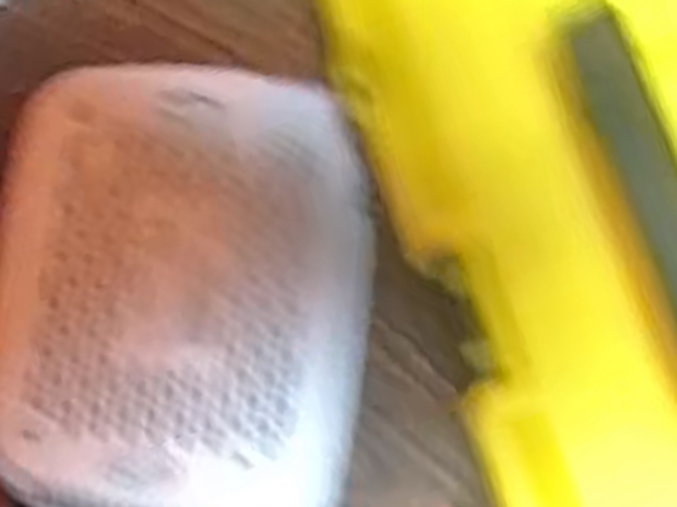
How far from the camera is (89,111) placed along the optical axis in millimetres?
463

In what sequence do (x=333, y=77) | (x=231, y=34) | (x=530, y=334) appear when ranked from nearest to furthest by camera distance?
(x=530, y=334)
(x=333, y=77)
(x=231, y=34)

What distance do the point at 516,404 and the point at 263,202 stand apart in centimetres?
14.9

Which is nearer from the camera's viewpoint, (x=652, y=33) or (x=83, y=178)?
(x=652, y=33)

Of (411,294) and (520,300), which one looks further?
(411,294)

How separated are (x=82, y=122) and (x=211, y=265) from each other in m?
0.071

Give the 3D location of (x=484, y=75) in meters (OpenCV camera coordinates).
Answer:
(0.045, -0.055, 0.392)

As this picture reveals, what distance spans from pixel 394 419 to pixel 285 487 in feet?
0.176

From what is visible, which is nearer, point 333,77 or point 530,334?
point 530,334

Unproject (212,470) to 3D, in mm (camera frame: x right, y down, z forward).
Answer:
(-44, 76, 442)

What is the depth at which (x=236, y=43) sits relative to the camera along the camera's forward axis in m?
0.516

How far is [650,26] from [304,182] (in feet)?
0.466

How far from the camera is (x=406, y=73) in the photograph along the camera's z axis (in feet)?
1.302

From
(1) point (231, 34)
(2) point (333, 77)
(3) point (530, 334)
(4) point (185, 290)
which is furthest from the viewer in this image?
(1) point (231, 34)

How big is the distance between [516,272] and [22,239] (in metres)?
0.191

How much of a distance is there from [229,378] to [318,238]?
2.36 inches

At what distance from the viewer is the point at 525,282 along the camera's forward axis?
0.354m

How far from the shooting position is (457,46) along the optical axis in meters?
0.394

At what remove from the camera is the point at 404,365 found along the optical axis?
1.576 feet

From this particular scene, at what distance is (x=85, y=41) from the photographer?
1.685 feet

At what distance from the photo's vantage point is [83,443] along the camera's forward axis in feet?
1.441

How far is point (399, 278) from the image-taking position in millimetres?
479

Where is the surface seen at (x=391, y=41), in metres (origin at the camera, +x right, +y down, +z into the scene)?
(0.016, -0.066, 0.395)
